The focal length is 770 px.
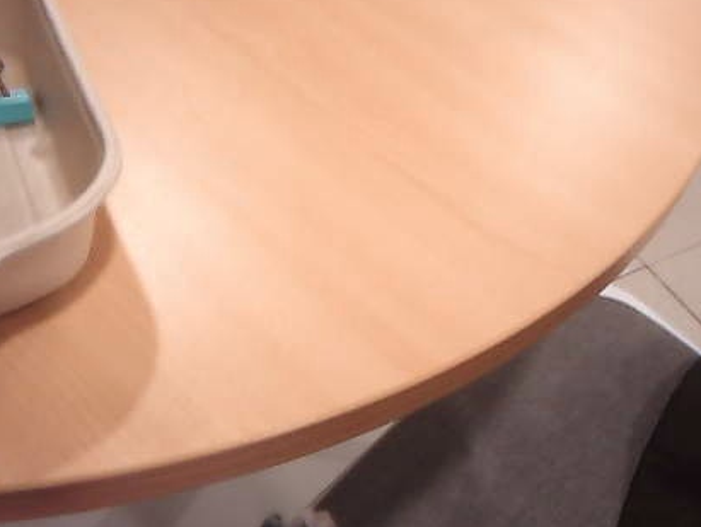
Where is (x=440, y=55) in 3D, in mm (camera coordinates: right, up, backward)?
(46, 107, -393)

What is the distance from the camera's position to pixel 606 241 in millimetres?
321

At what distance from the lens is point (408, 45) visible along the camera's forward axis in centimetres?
39.6

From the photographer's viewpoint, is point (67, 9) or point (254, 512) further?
point (254, 512)

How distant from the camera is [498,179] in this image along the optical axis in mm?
339

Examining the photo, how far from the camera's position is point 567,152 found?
35.3cm

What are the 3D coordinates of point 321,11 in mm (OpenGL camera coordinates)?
(-15, 135, -409)

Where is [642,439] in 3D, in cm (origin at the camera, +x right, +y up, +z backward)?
(21.5, -12.9, -57.7)

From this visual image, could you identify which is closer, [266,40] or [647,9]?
[266,40]

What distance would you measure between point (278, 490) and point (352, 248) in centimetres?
73.4

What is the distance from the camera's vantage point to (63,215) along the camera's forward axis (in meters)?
0.245

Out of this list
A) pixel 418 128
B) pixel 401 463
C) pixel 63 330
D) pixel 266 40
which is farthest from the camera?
pixel 401 463

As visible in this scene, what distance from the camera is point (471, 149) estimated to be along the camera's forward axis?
35.0cm

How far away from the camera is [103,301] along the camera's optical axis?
0.929 feet

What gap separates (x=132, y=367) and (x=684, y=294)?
1.169 meters

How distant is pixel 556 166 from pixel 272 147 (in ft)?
0.420

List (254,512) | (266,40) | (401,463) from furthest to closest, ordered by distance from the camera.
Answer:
1. (254,512)
2. (401,463)
3. (266,40)

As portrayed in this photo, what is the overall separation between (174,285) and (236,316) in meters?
0.027

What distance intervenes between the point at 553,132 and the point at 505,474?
0.932 feet

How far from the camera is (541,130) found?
36.1cm

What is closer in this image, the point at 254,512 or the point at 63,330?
the point at 63,330

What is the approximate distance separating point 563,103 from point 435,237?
0.375 feet

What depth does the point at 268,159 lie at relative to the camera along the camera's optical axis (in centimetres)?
33.6
